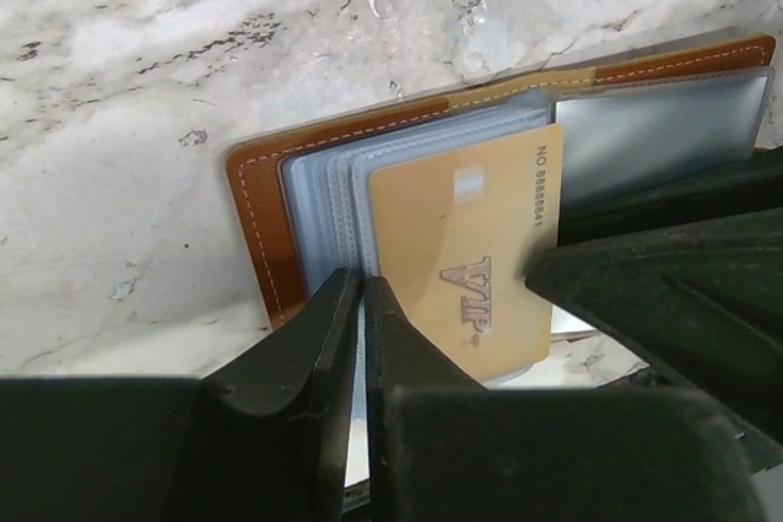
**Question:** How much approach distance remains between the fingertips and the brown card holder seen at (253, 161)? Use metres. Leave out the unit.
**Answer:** 0.016

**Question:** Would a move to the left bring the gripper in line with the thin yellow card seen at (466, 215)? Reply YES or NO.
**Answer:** NO

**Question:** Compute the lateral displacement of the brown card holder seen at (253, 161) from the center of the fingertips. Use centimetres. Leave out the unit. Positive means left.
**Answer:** +2.4

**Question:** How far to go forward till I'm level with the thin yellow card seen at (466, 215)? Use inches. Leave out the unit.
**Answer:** 0.6

